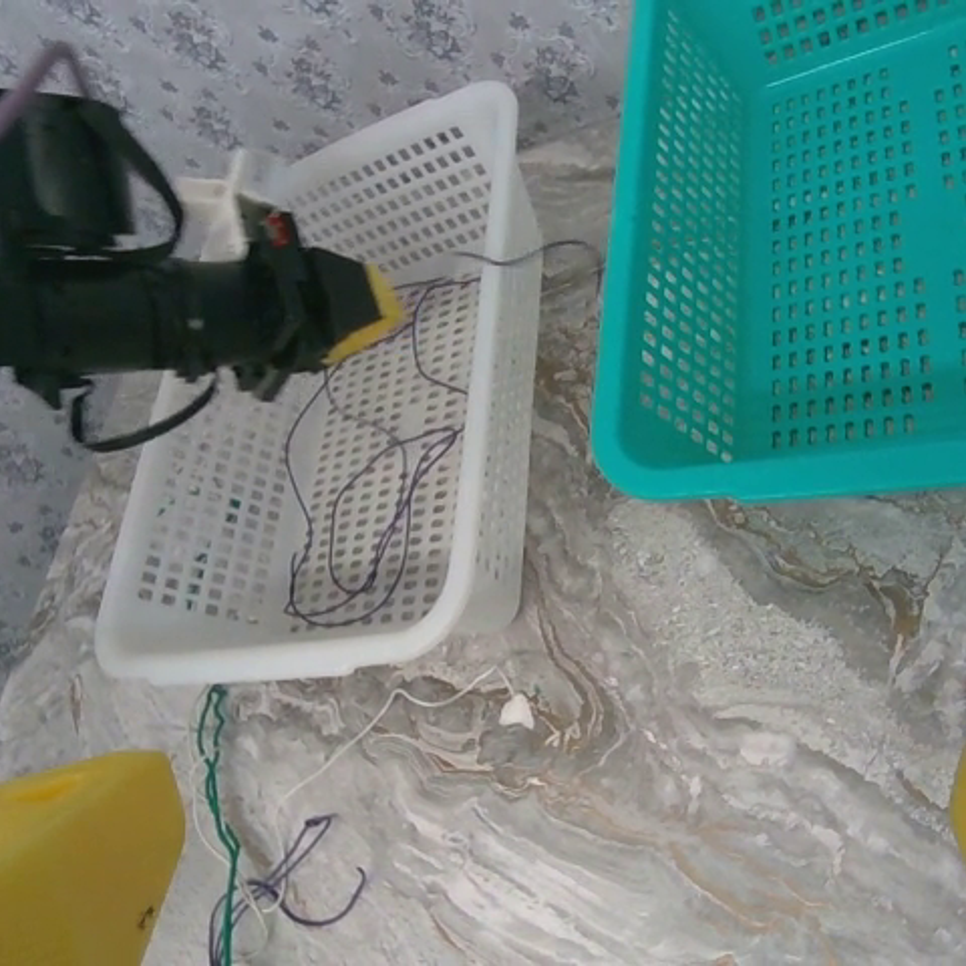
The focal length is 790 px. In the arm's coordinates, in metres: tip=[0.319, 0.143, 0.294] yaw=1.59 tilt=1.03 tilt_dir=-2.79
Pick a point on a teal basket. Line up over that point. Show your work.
Teal basket: at (906, 236)
Going straight down, the gripper lands at: (913, 865)
Gap right in the image ≈ 0.064 m
Gap up in the image ≈ 0.291 m
Image right, in the arm's axes = (cos(yaw), sin(yaw)) = (cos(1.59), sin(1.59)) = (-0.019, 1.000)
Image up, in the arm's axes = (-sin(yaw), cos(yaw)) = (-1.000, -0.019)
Move = gap right × image right + gap up × image up = 0.064 × (-0.019, 1.000) + 0.291 × (-1.000, -0.019) = (-0.292, 0.058) m
New position = tip + move = (0.319, 0.143) + (-0.292, 0.058) = (0.027, 0.201) m
Distance to move = √((-0.292)² + 0.058²) = 0.298 m
Lined up already (within 0.02 m)? 0.298 ≥ 0.02, so no
